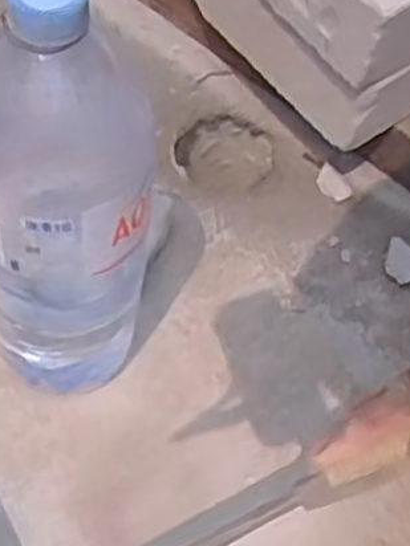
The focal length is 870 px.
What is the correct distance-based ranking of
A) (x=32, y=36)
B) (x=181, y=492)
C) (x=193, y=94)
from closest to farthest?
(x=32, y=36) < (x=181, y=492) < (x=193, y=94)

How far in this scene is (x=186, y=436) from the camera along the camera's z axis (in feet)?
1.923

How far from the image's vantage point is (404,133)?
65.5 cm

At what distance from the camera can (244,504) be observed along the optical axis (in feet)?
1.870

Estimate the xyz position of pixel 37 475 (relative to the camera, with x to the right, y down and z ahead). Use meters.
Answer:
(-0.106, 0.126, 0.561)

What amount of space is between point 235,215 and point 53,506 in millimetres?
250

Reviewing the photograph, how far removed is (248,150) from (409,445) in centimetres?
41.3

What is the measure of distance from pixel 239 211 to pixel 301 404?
0.157m

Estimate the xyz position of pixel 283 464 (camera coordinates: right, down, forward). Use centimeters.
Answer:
(5.0, 12.3, 58.2)

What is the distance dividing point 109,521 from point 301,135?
1.091 ft

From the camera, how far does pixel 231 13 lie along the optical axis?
644mm

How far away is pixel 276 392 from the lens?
0.607 m

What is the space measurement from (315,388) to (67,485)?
0.583ft

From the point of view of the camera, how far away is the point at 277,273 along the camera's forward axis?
0.653 meters

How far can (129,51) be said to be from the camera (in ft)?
2.388

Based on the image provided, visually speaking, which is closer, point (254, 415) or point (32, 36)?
point (32, 36)

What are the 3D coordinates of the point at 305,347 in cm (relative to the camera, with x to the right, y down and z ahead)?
(7.1, 5.2, 62.6)

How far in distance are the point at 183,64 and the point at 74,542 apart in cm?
39.6

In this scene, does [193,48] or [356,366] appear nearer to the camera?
[356,366]

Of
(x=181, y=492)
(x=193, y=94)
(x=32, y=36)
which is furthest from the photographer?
(x=193, y=94)

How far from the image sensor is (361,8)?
1.681 ft

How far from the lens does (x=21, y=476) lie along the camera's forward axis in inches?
22.01

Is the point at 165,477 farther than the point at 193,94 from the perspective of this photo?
No
